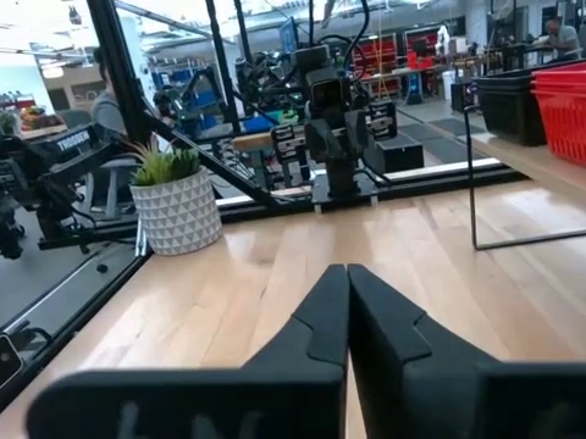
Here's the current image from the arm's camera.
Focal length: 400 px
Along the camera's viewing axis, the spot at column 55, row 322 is 51.7 cm out.
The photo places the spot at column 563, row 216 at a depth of 54.2 cm.
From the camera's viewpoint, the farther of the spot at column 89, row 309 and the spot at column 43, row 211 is the spot at column 43, row 211.
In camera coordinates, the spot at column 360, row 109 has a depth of 60.2 cm.
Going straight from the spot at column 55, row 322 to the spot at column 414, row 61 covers 465.2 cm.
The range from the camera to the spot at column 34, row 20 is 404.3 cm.
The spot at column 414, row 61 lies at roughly 441.1 cm from the camera.
